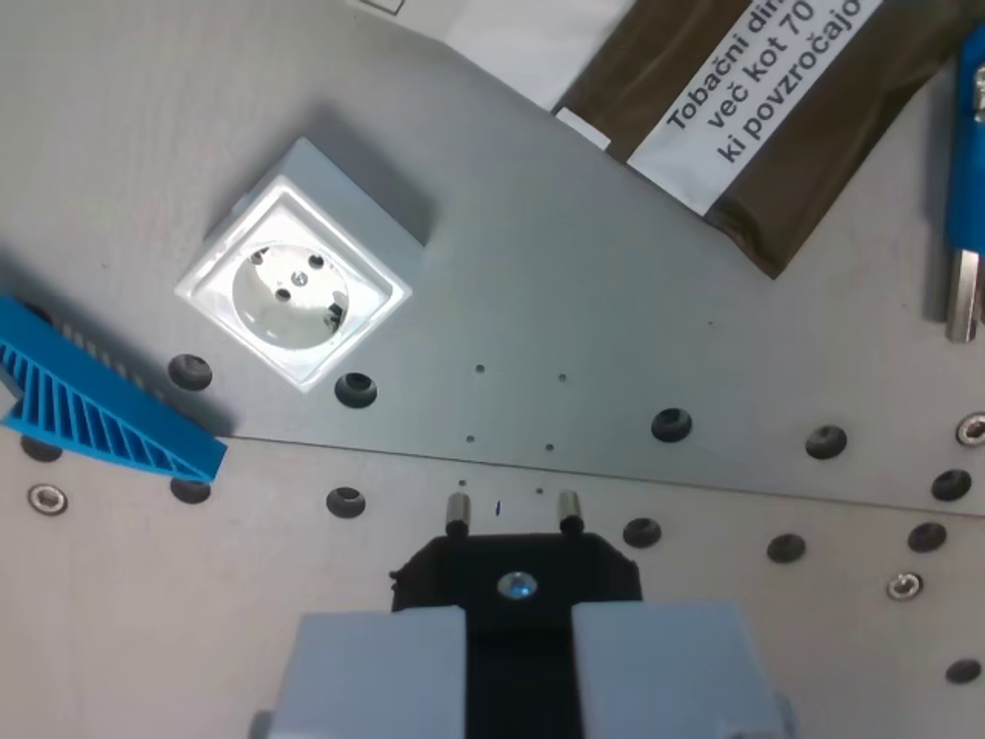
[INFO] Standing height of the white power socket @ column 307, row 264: 5.0 centimetres
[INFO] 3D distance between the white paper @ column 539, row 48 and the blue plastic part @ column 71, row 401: 21.7 centimetres
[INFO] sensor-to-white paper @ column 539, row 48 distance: 33.1 centimetres
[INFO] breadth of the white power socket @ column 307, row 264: 6.1 centimetres
